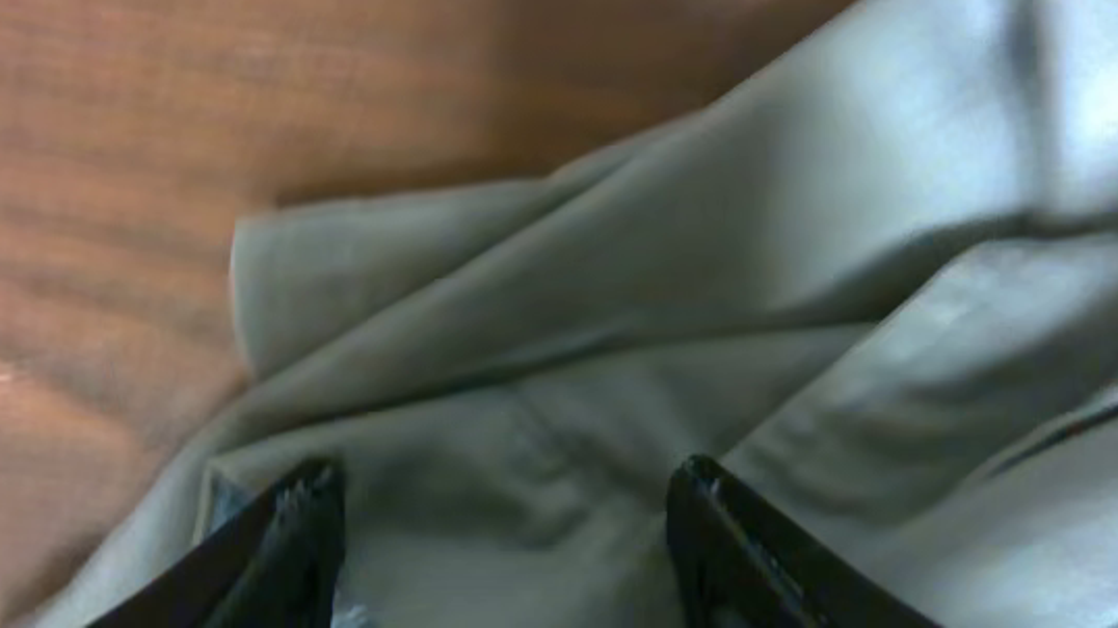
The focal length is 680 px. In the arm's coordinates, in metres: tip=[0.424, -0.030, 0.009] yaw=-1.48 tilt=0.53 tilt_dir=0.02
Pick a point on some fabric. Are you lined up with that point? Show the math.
Fabric: at (826, 292)
Where the gripper would land: (497, 465)
Gap right in the picture ≈ 0.056 m
Gap up in the picture ≈ 0.029 m
Picture right, in the arm's axes = (cos(yaw), sin(yaw)) = (cos(-1.48), sin(-1.48)) = (0.091, -0.996)
Picture up, in the arm's axes = (-sin(yaw), cos(yaw)) = (0.996, 0.091)
Move = gap right × picture right + gap up × picture up = 0.056 × (0.091, -0.996) + 0.029 × (0.996, 0.091) = (0.034, -0.053) m
Goal = tip + move = (0.424, -0.030) + (0.034, -0.053) = (0.458, -0.083) m
Distance to move = √(0.034² + (-0.053)²) = 0.063 m
Lined up (within 0.02 m)? 0.063 ≥ 0.02, so no
